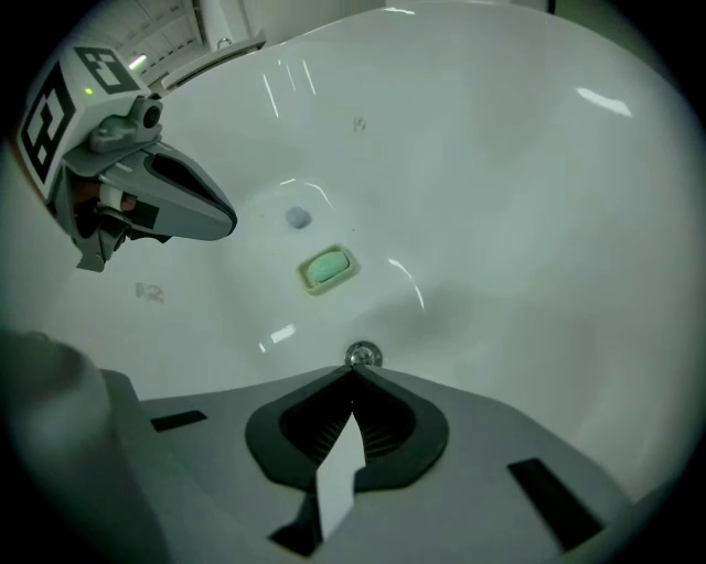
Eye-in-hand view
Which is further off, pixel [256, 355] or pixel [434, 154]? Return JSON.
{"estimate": "pixel [256, 355]"}
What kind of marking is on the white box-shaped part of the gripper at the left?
It has black-and-white square marker patterns on its faces.
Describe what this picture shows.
A fisheye view from a gripper looks into a glossy white basin like a bathtub, with a green bar of soap in a pale dish, a small bluish-grey lump and a metal drain, while another grey gripper with black-and-white markers reaches in from the left.
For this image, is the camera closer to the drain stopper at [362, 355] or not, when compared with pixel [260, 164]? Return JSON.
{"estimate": true}
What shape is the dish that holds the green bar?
The dish is rectangular with rounded corners.
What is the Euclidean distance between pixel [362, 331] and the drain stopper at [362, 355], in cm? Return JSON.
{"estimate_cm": 4.5}
